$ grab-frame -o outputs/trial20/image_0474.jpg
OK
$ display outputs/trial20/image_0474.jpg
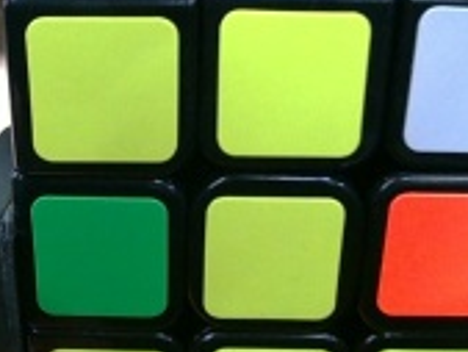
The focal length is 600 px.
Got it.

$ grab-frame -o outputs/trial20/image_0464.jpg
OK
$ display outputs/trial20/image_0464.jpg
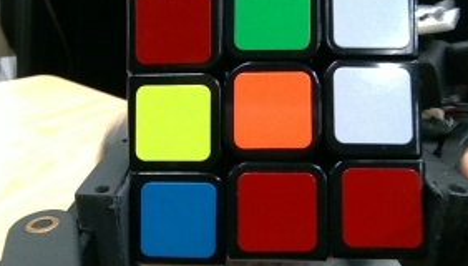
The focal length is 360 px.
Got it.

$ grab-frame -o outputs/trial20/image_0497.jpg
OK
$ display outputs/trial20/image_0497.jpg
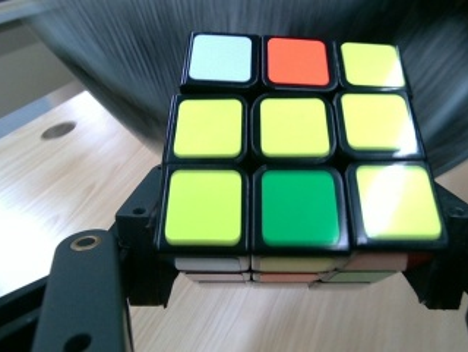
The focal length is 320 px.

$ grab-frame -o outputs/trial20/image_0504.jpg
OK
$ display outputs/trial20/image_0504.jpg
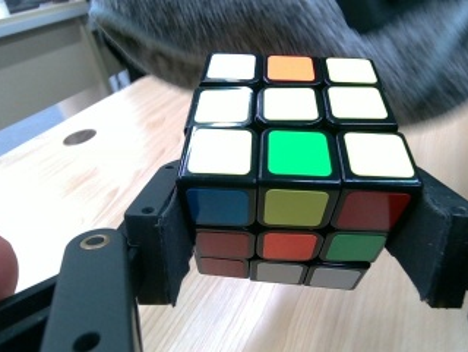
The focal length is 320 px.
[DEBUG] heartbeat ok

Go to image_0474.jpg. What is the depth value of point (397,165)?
~0.074 metres
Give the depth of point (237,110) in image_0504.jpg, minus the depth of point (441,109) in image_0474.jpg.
0.022 metres
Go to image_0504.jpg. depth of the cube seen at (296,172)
~0.078 metres
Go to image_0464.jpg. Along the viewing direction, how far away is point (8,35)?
~1.428 metres
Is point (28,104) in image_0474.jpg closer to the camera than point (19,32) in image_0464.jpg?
yes
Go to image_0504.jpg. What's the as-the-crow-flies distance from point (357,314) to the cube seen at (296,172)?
~0.166 metres
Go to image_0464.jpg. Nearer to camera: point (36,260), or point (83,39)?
point (36,260)
